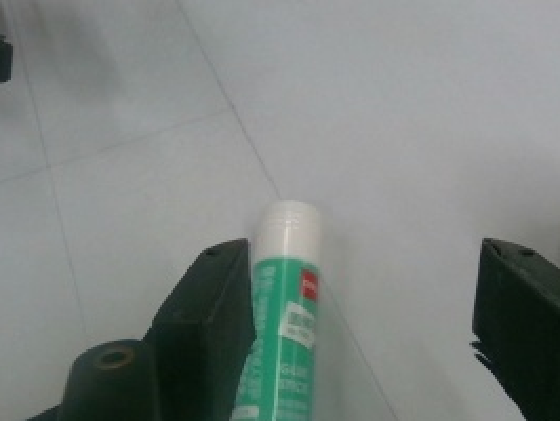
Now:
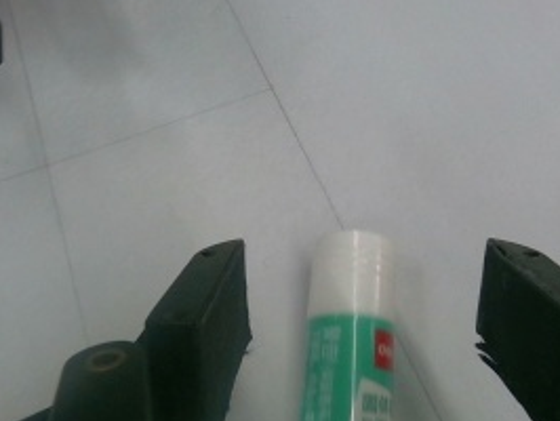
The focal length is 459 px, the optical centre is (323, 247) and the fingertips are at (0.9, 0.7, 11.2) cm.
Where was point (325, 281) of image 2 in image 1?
[265, 237]
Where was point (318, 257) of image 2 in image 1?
[261, 222]
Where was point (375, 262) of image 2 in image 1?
[306, 222]
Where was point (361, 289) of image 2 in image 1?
[291, 241]
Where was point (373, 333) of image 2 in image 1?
[300, 273]
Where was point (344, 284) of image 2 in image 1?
[277, 238]
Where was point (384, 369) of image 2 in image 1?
[308, 298]
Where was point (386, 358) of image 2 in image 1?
[312, 292]
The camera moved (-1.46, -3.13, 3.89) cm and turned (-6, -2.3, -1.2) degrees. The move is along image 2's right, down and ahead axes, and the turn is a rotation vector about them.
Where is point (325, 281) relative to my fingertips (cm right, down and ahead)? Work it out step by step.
Same point in image 1: (265, 237)
Lens distortion: small
Without the rotation = (265, 237) rotated by (6, 2.3, 1.2) degrees = (284, 188)
Shift in y = 188 - 281 = -93 px
Pixels from centre = 188 - 247 = -59 px
Depth = (focal length × move down - pixels from centre × move ahead) / shift = (459 × (-3.13) - (-59) × 3.89) / (-93) = (-1436.67 - (-229.51)) / (-93) = -1207.16 / (-93) = 13.0 cm
Right of the camera = (x - centre x) × depth / focal length = (325 - 323) × 13.0 / 459 = 0.1 cm
Down from the camera = (y - centre y) × depth / focal length = (281 - 247) × 13.0 / 459 = 1.0 cm
From the fingertips = (right, down, depth) - fingertips = (0.1, 1.0, 13.0) - (0.9, 0.7, 11.2) = (-0.8, 0.3, 1.8) cm
Between the fingers? no
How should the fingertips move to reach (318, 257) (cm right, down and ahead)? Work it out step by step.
Same point in image 1: (261, 222)
Lens distortion: small
Without the rotation = (261, 222) rotated by (6, 2.3, 1.2) degrees = (280, 172)
Shift in y = 172 - 257 = -85 px
Pixels from centre = 172 - 247 = -75 px
Depth = (focal length × move down - pixels from centre × move ahead) / shift = (459 × (-3.13) - (-75) × 3.89) / (-85) = (-1436.67 - (-291.75)) / (-85) = -1144.92 / (-85) = 13.5 cm
Right of the camera = (x - centre x) × depth / focal length = (318 - 323) × 13.5 / 459 = -0.1 cm
Down from the camera = (y - centre y) × depth / focal length = (257 - 247) × 13.5 / 459 = 0.3 cm
From the fingertips = (right, down, depth) - fingertips = (-0.1, 0.3, 13.5) - (0.9, 0.7, 11.2) = (-1.0, -0.4, 2.3) cm
Between the fingers? no
